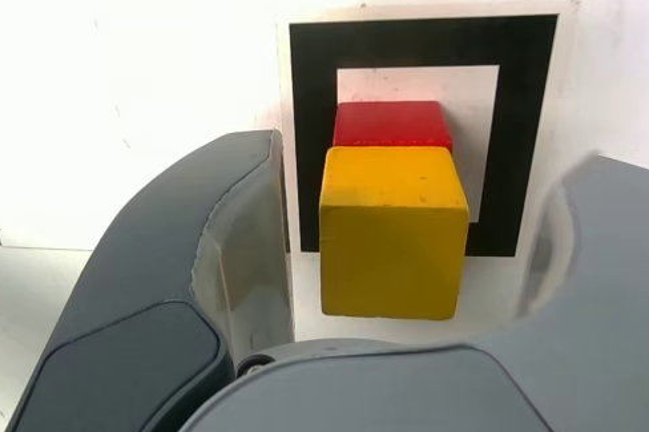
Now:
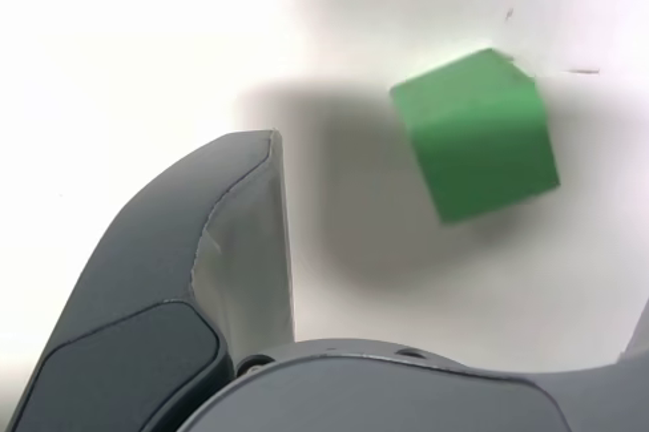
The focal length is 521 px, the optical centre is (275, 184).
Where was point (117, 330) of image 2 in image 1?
on the gripper
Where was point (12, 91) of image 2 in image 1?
out of view
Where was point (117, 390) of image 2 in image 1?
on the gripper
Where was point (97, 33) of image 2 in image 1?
out of view
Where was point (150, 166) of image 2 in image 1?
out of view
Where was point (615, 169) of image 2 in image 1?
out of view
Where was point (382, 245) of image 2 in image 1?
out of view
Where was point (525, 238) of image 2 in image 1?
out of view
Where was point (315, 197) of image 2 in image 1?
out of view
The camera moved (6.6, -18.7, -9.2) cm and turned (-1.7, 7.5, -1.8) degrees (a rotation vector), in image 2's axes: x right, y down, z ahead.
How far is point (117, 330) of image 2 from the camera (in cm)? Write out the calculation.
Match in image 1: it moves with the camera, so can't triangulate
Depth by eye ≈ 7.4 cm
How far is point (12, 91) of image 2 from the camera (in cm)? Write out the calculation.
Match in image 1: out of view, so can't triangulate
Depth by eye ≈ 20.2 cm
